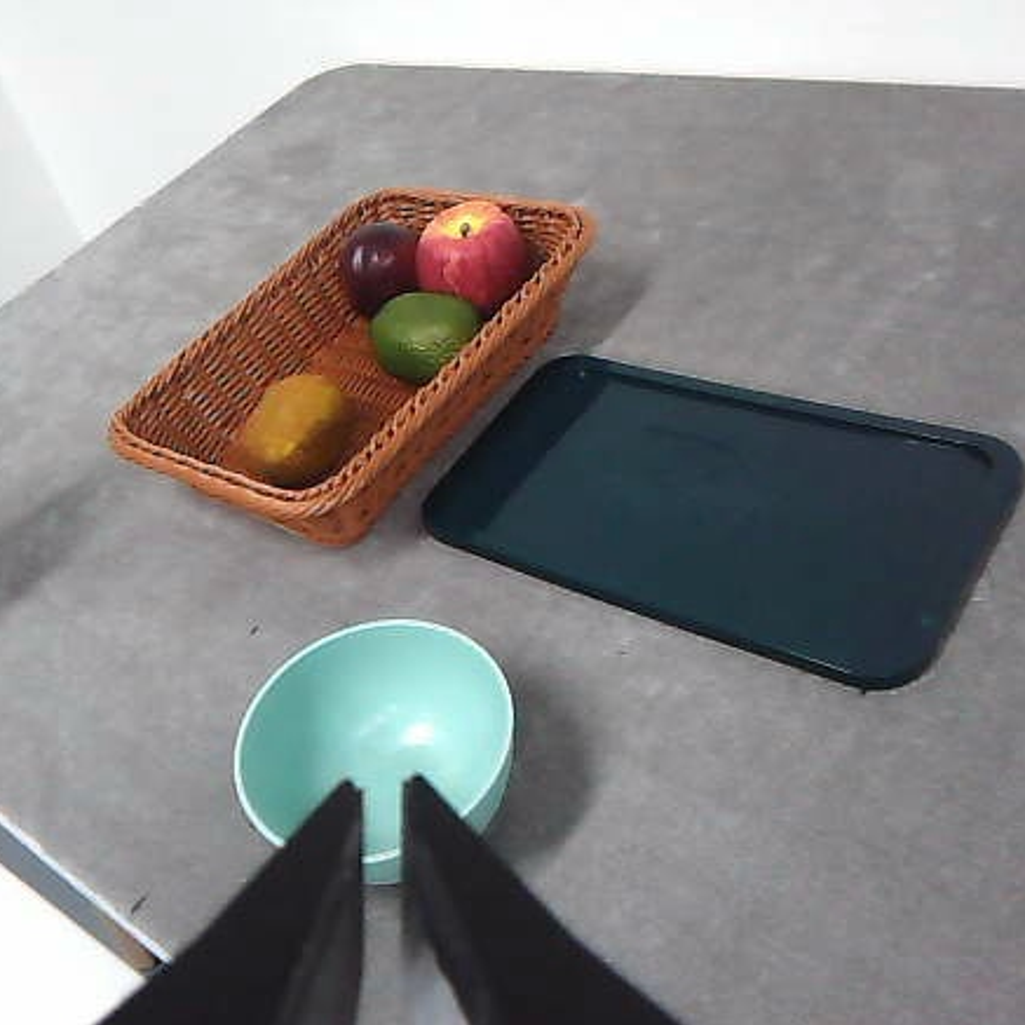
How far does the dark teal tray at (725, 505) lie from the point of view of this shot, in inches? About 21.2 in from the camera.
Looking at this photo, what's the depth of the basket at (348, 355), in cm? I'd estimate 71.5 cm.
